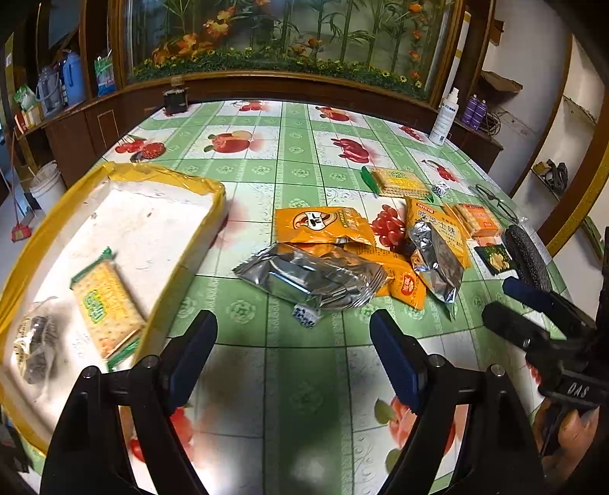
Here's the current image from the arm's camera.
more distant: the yellow-rimmed tray at (178, 182) or the fruit-print tablecloth at (297, 159): the fruit-print tablecloth
closer one (the green-trimmed cracker pack at (105, 301), the spot at (419, 306)): the green-trimmed cracker pack at (105, 301)
camera range to the silver foil pouch at (312, 278): 16.8 cm
the spot at (238, 380) depth: 14.0 cm
